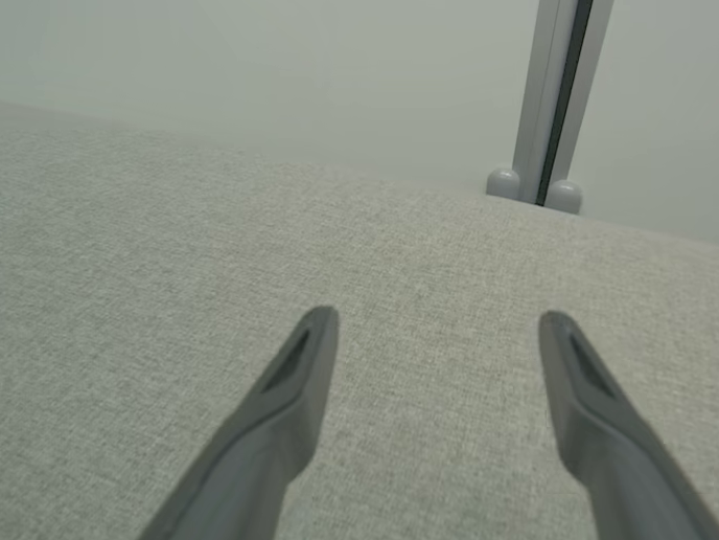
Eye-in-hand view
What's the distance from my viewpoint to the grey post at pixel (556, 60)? 49.5 centimetres
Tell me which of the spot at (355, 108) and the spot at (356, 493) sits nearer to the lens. The spot at (356, 493)
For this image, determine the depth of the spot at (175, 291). 22.8 centimetres
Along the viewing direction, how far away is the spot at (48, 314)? 21.8 centimetres
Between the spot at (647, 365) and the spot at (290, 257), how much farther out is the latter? 6.5 centimetres
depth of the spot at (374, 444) 16.2 centimetres
